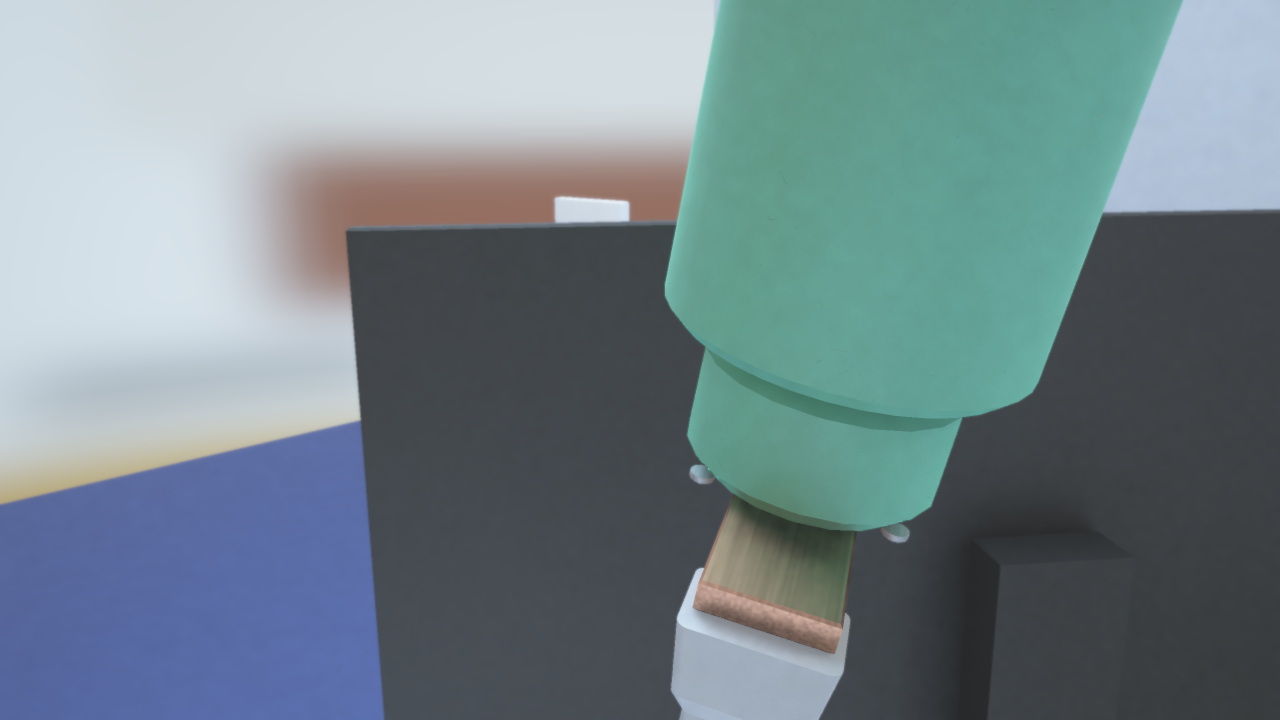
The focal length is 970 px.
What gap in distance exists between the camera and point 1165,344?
0.385 meters

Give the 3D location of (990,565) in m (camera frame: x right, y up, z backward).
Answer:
(0.137, -0.081, -0.378)

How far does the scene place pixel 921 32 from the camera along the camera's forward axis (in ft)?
0.430

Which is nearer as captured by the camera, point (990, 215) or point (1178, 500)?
point (990, 215)

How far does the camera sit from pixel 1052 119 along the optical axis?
5.35 inches

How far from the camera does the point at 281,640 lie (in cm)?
264.0

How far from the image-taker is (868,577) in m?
0.394

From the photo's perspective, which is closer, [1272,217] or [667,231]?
[667,231]

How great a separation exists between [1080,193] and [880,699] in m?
0.315

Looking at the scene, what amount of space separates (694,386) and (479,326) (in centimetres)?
8.4

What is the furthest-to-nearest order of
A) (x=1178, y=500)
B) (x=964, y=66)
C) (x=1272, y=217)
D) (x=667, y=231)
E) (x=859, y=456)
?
(x=1178, y=500), (x=1272, y=217), (x=667, y=231), (x=859, y=456), (x=964, y=66)

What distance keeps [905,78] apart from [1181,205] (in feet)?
11.492

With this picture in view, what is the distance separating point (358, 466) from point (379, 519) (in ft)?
12.492

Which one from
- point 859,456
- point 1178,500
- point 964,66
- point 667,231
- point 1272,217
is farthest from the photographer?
point 1178,500

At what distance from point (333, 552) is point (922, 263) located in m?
3.287

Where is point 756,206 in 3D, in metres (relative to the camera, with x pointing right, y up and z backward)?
(0.018, 0.024, -0.151)

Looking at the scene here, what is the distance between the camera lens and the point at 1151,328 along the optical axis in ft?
1.257

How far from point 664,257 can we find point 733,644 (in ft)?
0.716

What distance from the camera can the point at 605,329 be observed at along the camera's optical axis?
1.173 ft

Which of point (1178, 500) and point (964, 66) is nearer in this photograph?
point (964, 66)

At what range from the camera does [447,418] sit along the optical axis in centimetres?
35.8

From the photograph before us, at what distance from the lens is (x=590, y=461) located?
36.9 cm

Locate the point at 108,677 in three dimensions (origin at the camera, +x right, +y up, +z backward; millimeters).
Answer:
(-1359, -812, -2468)
